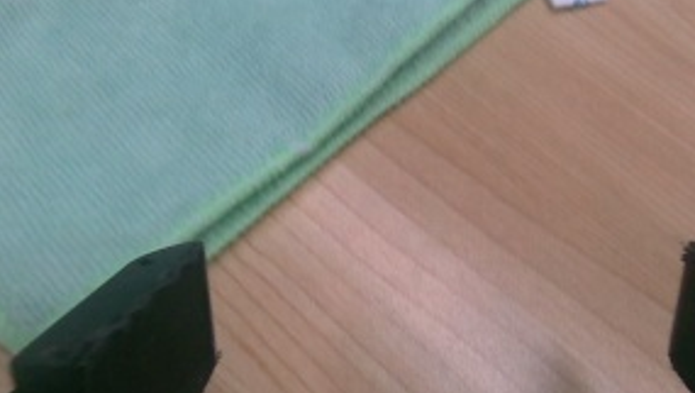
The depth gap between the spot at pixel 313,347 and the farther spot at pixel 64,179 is 2.9cm.
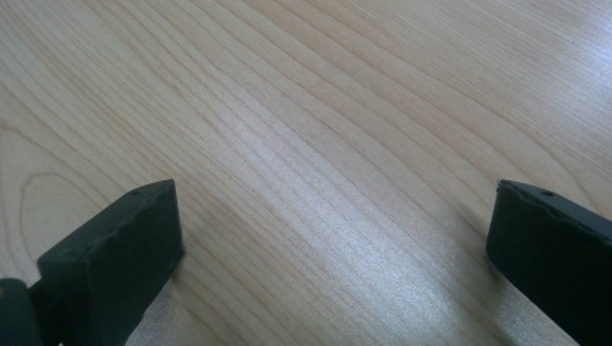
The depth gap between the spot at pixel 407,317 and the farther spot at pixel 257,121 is 2.9cm.
